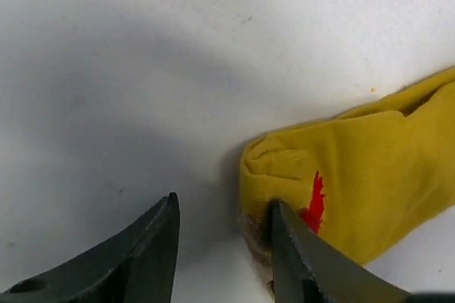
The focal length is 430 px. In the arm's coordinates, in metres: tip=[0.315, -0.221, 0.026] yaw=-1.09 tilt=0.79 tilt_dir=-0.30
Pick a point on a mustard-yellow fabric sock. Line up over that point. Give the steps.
Mustard-yellow fabric sock: pixel (369, 173)
Spot straight below the gripper: (201, 192)
Offset right in the image ≈ 0.072 m
Offset up in the image ≈ -0.003 m
Image right, in the arm's axes = (cos(yaw), sin(yaw)) = (cos(-1.09), sin(-1.09)) = (0.462, -0.887)
Image up, in the arm's axes = (-sin(yaw), cos(yaw)) = (0.887, 0.462)
Move = offset right × image right + offset up × image up = 0.072 × (0.462, -0.887) + (-0.003) × (0.887, 0.462) = (0.031, -0.065) m
Target = tip + move = (0.315, -0.221) + (0.031, -0.065) = (0.346, -0.286) m
Length of the move = √(0.031² + (-0.065)²) = 0.072 m
Already lined up (within 0.02 m)? 0.072 ≥ 0.02, so no
